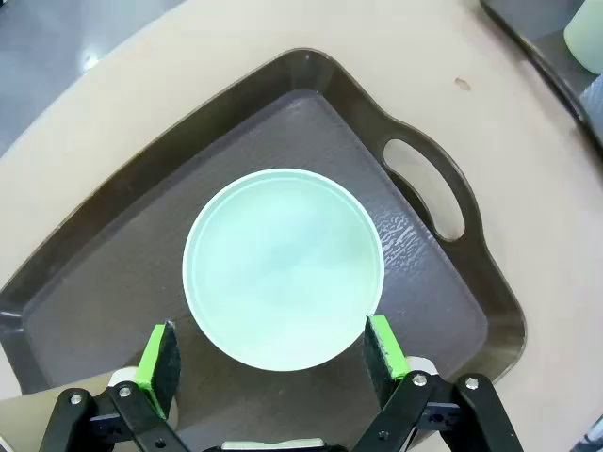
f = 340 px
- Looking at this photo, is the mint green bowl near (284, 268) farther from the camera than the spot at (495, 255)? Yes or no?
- no
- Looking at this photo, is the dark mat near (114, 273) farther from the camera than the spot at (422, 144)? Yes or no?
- yes
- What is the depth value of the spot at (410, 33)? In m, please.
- 0.26 m
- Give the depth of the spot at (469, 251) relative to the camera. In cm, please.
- 22 cm
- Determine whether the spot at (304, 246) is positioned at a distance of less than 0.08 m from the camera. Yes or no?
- no
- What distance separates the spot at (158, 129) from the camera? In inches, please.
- 10 in
